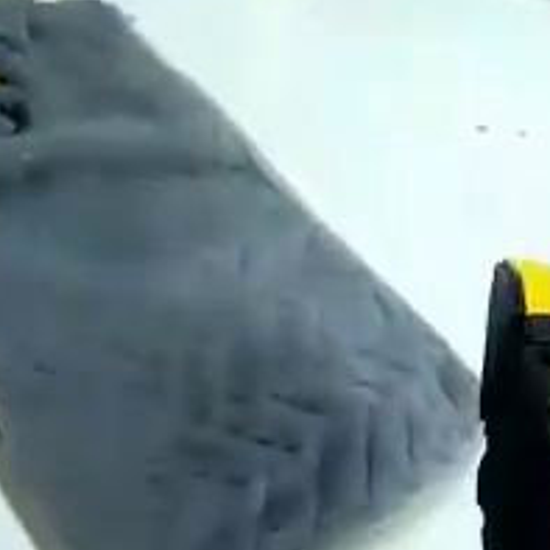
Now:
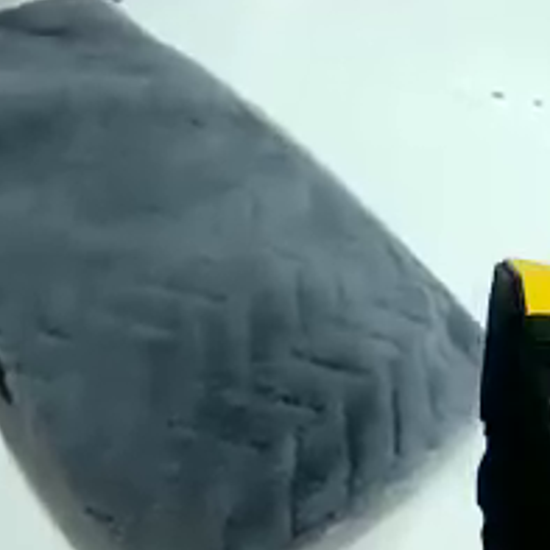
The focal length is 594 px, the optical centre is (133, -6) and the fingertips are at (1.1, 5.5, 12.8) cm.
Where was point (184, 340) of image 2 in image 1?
[167, 380]
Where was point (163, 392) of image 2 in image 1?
[142, 429]
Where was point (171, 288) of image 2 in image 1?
[157, 329]
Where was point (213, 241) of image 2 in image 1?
[201, 284]
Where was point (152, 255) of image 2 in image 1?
[139, 296]
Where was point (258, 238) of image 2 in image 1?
[245, 283]
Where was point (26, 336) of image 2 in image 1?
[13, 372]
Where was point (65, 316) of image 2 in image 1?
[52, 354]
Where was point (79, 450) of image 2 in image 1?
[59, 482]
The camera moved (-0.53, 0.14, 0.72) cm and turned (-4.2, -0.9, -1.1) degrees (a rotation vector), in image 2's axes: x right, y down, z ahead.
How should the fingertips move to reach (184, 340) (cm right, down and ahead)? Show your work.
In image 1: (167, 380)
Lens distortion: too large to triangulate
Depth by eye ≈ 17.3 cm
Right of the camera ≈ 1.7 cm
Down from the camera ≈ 11.5 cm
Offset = (right, down, depth) - fingertips = (1.7, 11.5, 17.3) - (1.1, 5.5, 12.8) = (0.6, 6.0, 4.5) cm
Between the fingers? no
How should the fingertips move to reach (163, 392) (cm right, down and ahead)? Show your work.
In image 1: (142, 429)
Lens distortion: too large to triangulate
Depth by eye ≈ 15.5 cm
Right of the camera ≈ 0.9 cm
Down from the camera ≈ 12.4 cm
Offset = (right, down, depth) - fingertips = (0.9, 12.4, 15.5) - (1.1, 5.5, 12.8) = (-0.2, 6.9, 2.7) cm
Between the fingers? no
